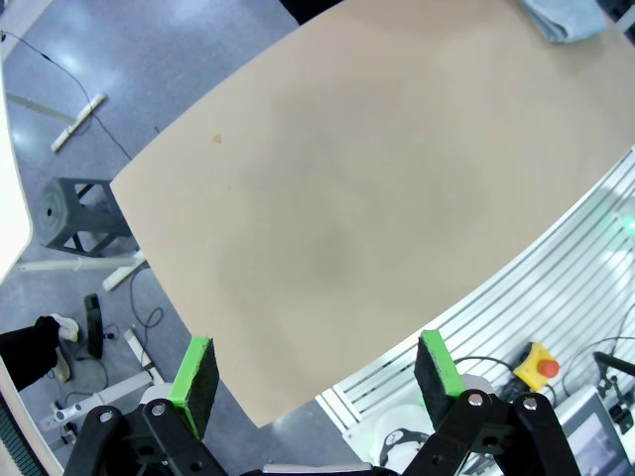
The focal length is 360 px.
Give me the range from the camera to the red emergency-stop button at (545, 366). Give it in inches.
Approximately 23 in.
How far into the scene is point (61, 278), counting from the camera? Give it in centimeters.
Approximately 176 cm.
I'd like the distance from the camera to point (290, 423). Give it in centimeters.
Approximately 154 cm.
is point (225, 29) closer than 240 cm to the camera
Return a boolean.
True
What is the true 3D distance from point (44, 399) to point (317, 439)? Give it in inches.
Approximately 75 in.
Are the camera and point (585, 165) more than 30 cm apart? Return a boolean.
True
